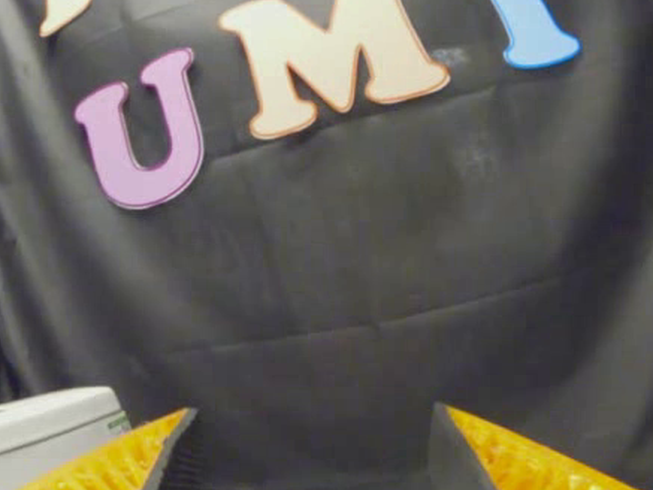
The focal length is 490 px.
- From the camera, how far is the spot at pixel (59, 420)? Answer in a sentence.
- The range from the camera to the spot at pixel (59, 420) is 44.4 cm.
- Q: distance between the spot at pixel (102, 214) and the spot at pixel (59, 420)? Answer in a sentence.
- The segment joining the spot at pixel (102, 214) and the spot at pixel (59, 420) has a length of 52.3 cm.
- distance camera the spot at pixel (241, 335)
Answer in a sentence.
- The camera sees the spot at pixel (241, 335) at a depth of 80.6 cm.
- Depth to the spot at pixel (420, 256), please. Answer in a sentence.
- The camera is separated from the spot at pixel (420, 256) by 73.6 cm.
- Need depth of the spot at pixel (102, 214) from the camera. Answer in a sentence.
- In this image, the depth of the spot at pixel (102, 214) is roughly 86.1 cm.
